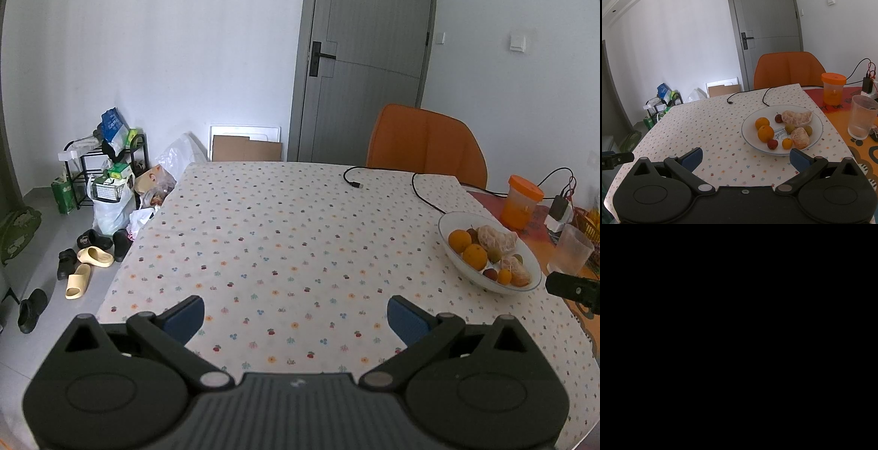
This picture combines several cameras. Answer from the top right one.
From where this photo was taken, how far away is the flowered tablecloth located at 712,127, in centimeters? ~45.3 cm
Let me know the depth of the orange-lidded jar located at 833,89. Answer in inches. ~15.8 in
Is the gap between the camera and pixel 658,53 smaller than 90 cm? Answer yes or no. No
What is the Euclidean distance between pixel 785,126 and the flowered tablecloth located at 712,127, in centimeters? ~23.9 cm
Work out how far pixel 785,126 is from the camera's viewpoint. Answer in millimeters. ~346 mm
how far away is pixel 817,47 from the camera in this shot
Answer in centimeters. ~117.2 cm
